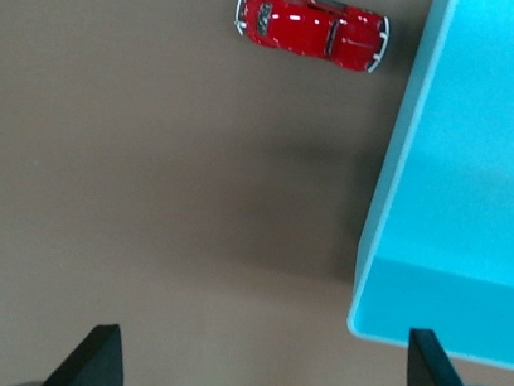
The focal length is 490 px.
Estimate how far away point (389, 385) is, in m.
0.542
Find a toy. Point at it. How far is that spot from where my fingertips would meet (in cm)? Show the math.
Where the fingertips would meet: at (269, 341), depth ≈ 16.4 cm
Toy: at (311, 28), depth ≈ 35.1 cm
Forward = object depth − fingertip depth = 35.1 − 16.4 = 18.7 cm
Right of the fingertips ≈ 1.8 cm
Down from the fingertips ≈ -15.7 cm
Straight-line distance = √(forward² + right² + down²) = √(18.7² + 1.8² + (-15.7)²) = 24.5 cm
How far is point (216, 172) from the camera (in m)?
0.447
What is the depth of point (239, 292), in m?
0.502
